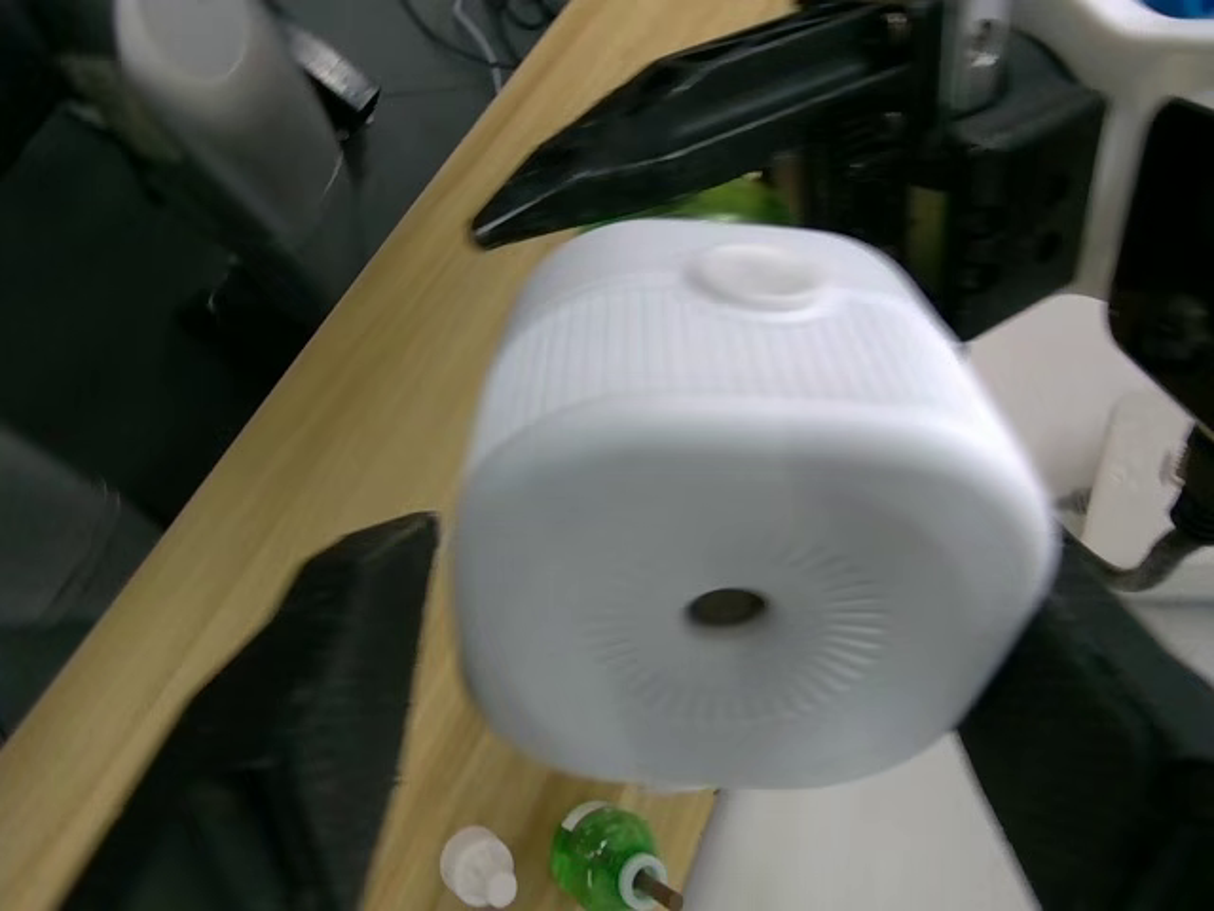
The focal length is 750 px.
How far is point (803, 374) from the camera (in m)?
0.06
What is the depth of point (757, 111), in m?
0.10
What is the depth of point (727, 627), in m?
0.07
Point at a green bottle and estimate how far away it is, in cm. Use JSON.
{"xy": [604, 853], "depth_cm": 29.3}
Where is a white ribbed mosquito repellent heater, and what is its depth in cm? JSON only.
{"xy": [755, 545], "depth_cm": 6.7}
